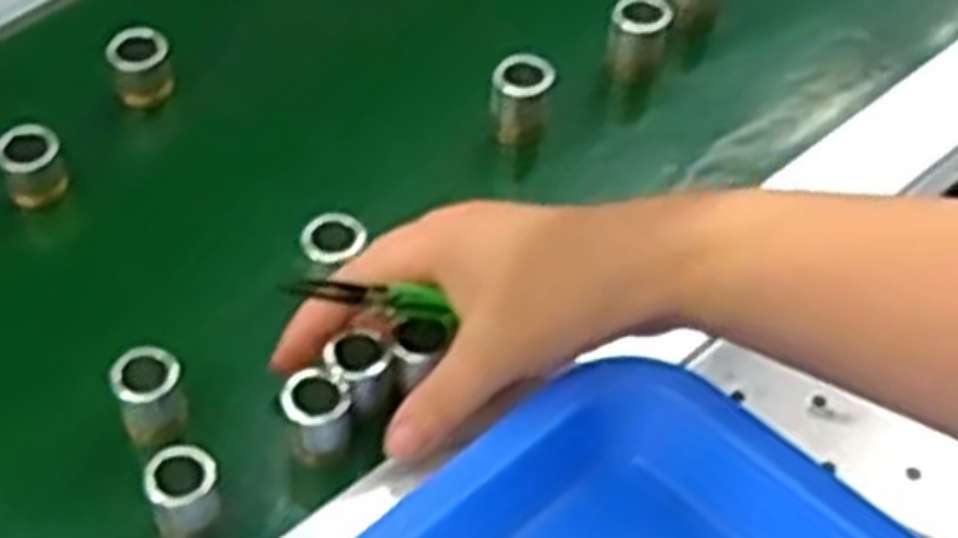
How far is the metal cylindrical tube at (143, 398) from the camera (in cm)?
45.9
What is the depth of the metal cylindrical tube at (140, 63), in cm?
56.8
